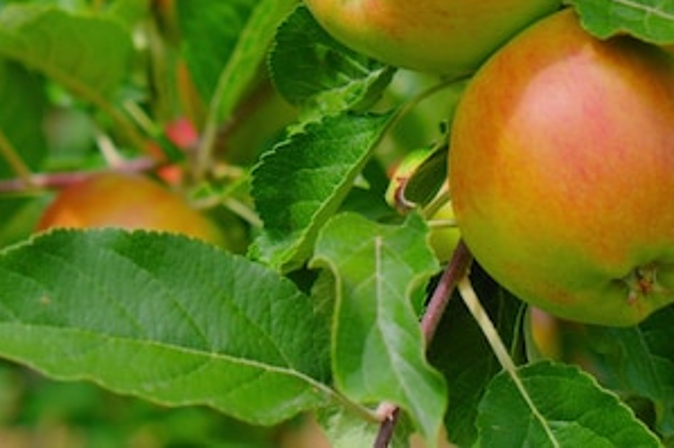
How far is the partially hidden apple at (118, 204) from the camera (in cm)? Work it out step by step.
Edges: (36, 224), (224, 238)
Real size ≈ 5.4 cm
Size in pixels = √((224 − 36)² + (238 − 224)²) = 189 px
Focal length ≈ 3400 px
Distance = focal length × real size / size in pixels = 3400 × 5.4 / 189 = 97.1 cm
